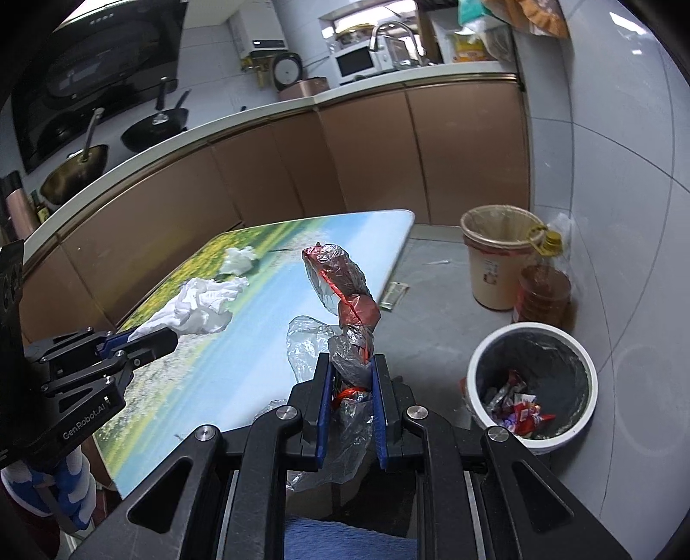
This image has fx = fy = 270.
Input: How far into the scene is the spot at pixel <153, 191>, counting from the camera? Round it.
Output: The estimated depth of the spot at pixel <153, 191> from the camera is 0.57 m.
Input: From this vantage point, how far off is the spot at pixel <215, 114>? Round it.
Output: The spot at pixel <215, 114> lies at roughly 1.12 m from the camera.
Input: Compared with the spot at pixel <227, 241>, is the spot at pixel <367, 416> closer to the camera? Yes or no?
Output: yes
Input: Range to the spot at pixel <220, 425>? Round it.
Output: Looking through the camera, the spot at pixel <220, 425> is about 0.21 m away.
